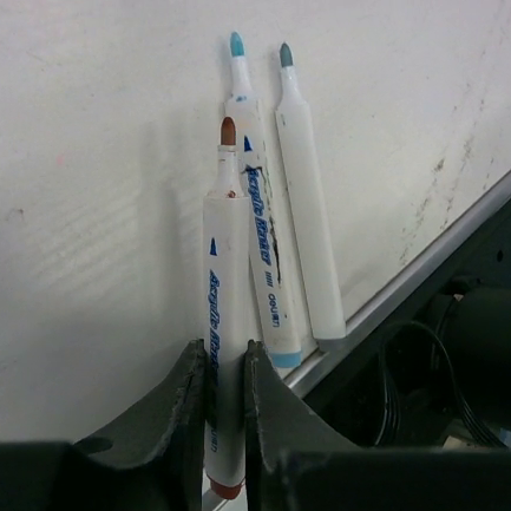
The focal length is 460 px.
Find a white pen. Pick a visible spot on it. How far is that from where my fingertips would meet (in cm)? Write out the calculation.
Where the fingertips would meet: at (235, 352), depth ≈ 14.8 cm
White pen: at (294, 113), depth ≈ 15.4 cm
Ahead = object depth − fingertip depth = 15.4 − 14.8 = 0.6 cm
Right of the fingertips ≈ 1.9 cm
Down from the fingertips ≈ -7.9 cm
Total distance = √(ahead² + right² + down²) = √(0.6² + 1.9² + (-7.9)²) = 8.1 cm
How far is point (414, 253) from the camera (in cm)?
21.7
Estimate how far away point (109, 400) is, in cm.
13.7
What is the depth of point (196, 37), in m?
0.140
